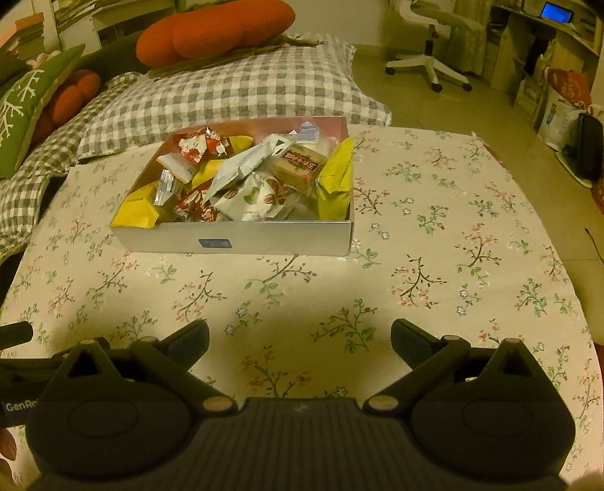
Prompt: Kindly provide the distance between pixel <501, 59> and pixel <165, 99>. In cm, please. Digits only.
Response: 218.1

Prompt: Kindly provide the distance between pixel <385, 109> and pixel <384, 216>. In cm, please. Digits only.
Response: 25.0

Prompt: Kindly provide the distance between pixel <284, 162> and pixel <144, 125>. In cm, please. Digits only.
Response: 34.4

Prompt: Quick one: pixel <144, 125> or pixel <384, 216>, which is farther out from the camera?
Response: pixel <144, 125>

